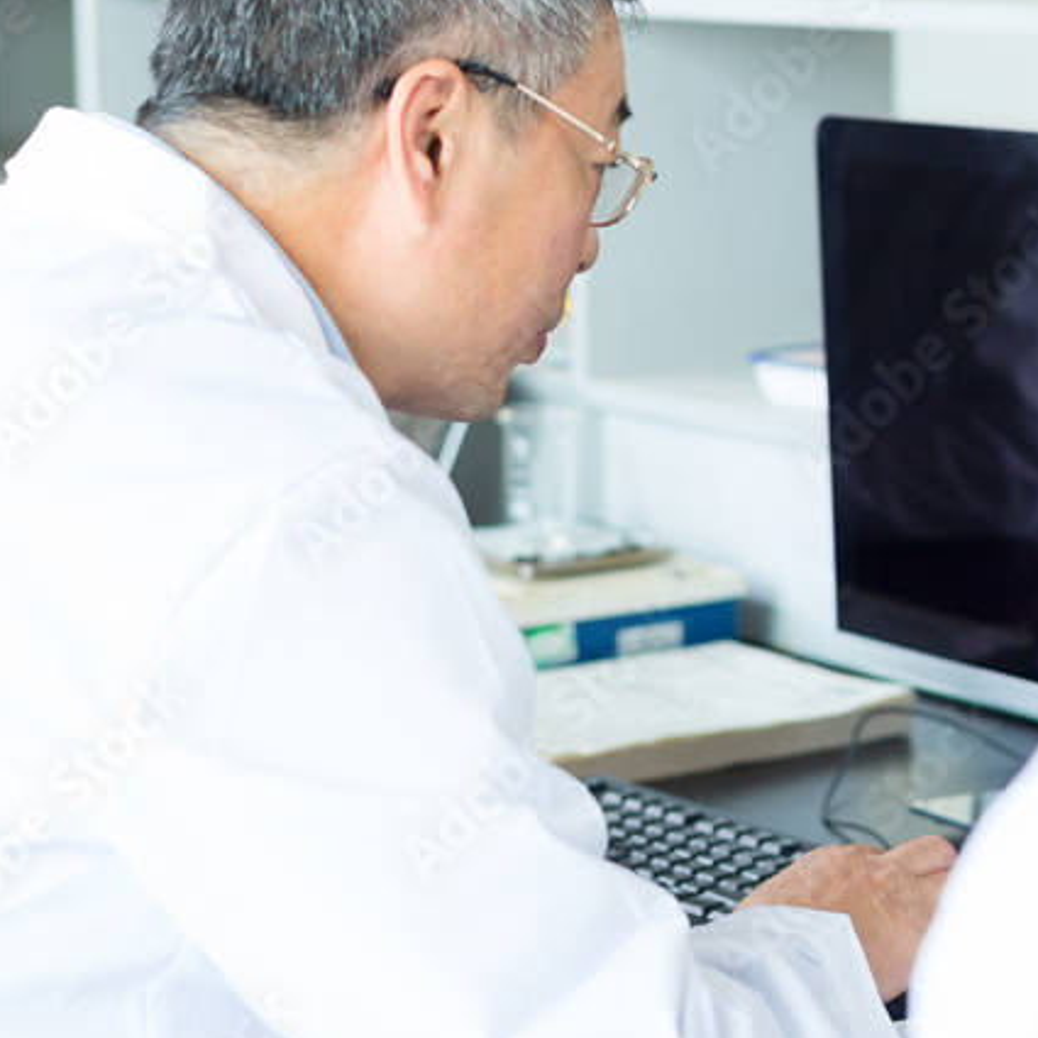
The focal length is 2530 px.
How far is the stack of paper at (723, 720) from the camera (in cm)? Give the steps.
Edges: (539, 751), (908, 689)
True size ≈ 28.2 cm
Apparent size = √((908 − 539)² + (751 − 689)²) = 374 px
Depth = focal length × true size ÷ apparent size = 2530 × 28.2 ÷ 374 = 190.8 cm
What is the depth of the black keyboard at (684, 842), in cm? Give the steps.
Edges: (585, 780), (802, 855)
True size ≈ 14.5 cm
Apparent size = √((802 − 585)² + (855 − 780)²) = 230 px
Depth = focal length × true size ÷ apparent size = 2530 × 14.5 ÷ 230 = 159.5 cm
